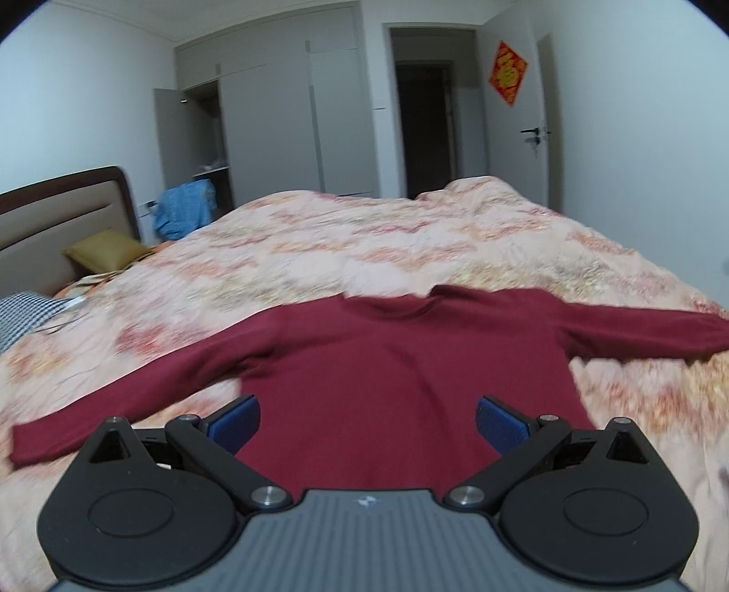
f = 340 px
Distance of the spot at <429, 449> from the lens? Use a full sentence.

The depth of the spot at <429, 449> is 10.2 inches.

Using depth, how far is the spot at <583, 379> from the spot at <240, 381>? Use a full sentence.

The segment joining the spot at <583, 379> and the spot at <240, 381> has a length of 15.6 inches.

Which is nearest the camera out of the spot at <502, 113> and the spot at <240, 381>? Use a full sentence.

Of the two, the spot at <502, 113> and the spot at <240, 381>, the one nearest the camera is the spot at <240, 381>.

Which of the two, the spot at <350, 252> or the spot at <457, 356>, is further from the camera? Use a full sentence.

Given the spot at <350, 252> and the spot at <457, 356>, the farther one from the lens is the spot at <350, 252>.

Depth estimate for the spot at <362, 315>, please. Use a full sentence.

The spot at <362, 315> lies at roughly 19.6 inches from the camera.

